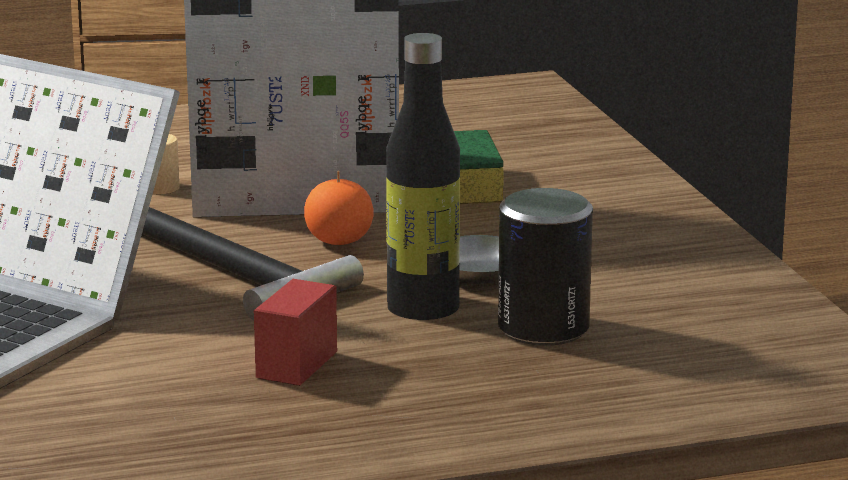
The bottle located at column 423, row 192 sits 6.1 ft from the camera.
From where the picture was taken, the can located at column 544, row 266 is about 6.0 ft away.
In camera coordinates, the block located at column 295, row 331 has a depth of 5.8 ft.
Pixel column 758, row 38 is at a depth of 10.7 ft.
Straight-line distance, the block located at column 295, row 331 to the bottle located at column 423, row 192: 0.6 ft.
